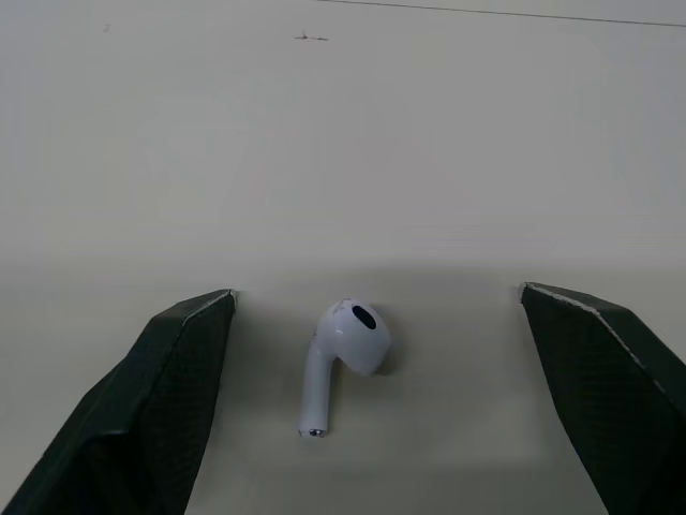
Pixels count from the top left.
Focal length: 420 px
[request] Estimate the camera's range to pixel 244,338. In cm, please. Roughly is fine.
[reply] 10
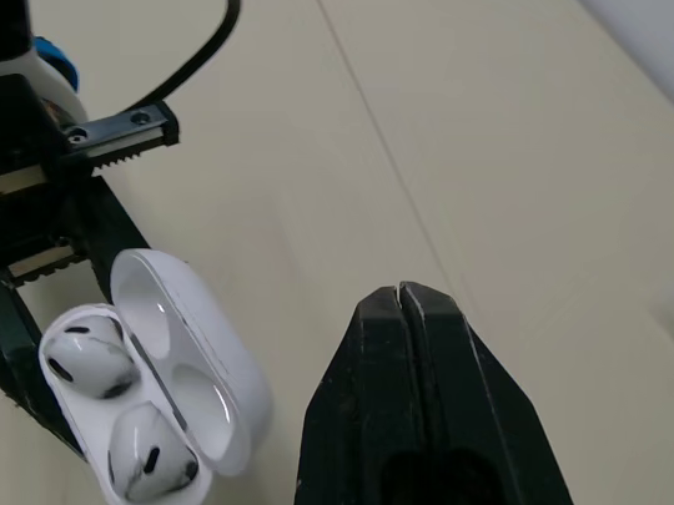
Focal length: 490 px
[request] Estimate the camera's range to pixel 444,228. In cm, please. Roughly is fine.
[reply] 34
